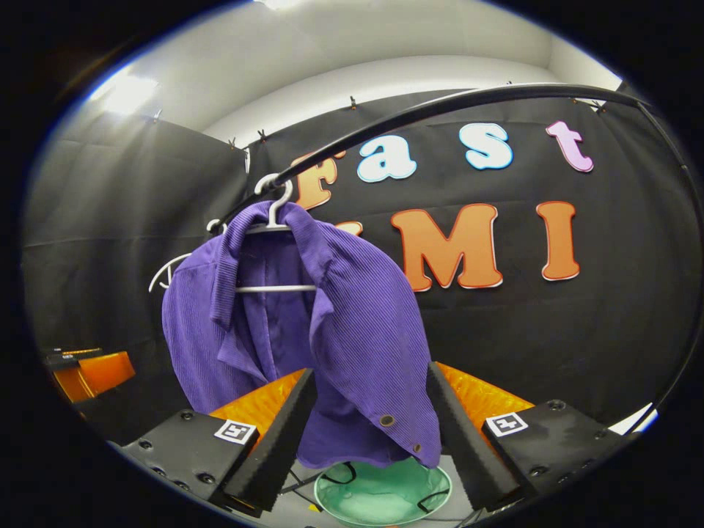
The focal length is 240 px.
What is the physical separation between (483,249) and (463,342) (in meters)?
0.364

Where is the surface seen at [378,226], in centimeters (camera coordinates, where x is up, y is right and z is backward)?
(15.5, 9.3, -83.6)

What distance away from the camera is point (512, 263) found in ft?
2.093

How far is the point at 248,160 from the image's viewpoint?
1161 millimetres

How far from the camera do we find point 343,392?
289 millimetres

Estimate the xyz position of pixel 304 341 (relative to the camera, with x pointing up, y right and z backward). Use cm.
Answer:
(-15.0, -8.3, -38.0)

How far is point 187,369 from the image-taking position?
288 millimetres

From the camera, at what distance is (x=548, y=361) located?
0.554m

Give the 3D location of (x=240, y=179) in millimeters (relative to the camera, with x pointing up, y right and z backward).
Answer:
(529, -619, -1115)

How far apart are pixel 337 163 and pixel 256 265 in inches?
30.40

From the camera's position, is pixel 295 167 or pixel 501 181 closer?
pixel 295 167

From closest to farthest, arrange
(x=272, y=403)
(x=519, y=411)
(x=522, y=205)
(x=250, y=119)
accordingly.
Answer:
(x=519, y=411) → (x=272, y=403) → (x=522, y=205) → (x=250, y=119)

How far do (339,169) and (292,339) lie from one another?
0.819 metres

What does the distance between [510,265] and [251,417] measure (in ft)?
2.616

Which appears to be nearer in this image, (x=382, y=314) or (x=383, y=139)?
(x=382, y=314)

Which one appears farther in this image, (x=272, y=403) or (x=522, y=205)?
(x=522, y=205)

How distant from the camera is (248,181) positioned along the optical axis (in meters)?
1.143

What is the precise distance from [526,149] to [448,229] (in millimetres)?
525

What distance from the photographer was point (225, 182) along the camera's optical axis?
1.036 metres

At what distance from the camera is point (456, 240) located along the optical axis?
28.34 inches

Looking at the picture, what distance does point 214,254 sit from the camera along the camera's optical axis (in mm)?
314

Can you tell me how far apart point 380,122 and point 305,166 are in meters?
0.130

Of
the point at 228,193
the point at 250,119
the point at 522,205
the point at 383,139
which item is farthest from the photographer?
the point at 250,119
